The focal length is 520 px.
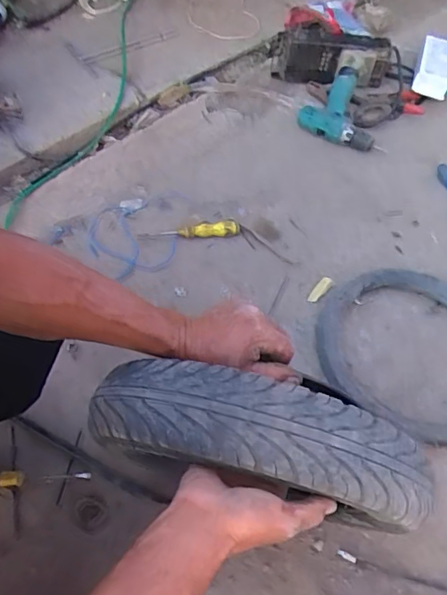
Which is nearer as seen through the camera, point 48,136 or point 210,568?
point 210,568

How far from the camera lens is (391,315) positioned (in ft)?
3.15

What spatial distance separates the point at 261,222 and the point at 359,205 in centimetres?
21.6

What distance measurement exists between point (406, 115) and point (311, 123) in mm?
236

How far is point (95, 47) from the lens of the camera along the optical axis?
1.42m

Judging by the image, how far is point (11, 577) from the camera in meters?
0.70

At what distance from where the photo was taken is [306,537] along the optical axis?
2.464 feet

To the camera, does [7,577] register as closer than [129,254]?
Yes

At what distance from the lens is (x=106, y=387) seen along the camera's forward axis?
534 mm

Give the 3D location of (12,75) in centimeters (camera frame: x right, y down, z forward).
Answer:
(-55.9, -58.9, 135.6)

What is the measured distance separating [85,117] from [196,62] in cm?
38.2

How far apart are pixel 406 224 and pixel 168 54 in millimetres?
844

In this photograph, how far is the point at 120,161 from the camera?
1179 mm

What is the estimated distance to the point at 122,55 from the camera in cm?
140.3

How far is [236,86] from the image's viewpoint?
1.33 m

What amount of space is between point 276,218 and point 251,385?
0.68 metres

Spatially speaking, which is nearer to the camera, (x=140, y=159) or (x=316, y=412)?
(x=316, y=412)

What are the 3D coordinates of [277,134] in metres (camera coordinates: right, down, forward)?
(0.130, -0.395, 1.266)

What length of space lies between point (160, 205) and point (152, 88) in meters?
0.45

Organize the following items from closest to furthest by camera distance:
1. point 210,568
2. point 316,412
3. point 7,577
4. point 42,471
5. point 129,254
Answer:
point 210,568, point 316,412, point 7,577, point 42,471, point 129,254

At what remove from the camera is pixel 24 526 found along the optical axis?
735 millimetres

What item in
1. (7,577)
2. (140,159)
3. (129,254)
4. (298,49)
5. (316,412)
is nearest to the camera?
(316,412)

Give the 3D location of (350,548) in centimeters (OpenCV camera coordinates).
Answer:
(18.1, 36.0, 74.8)
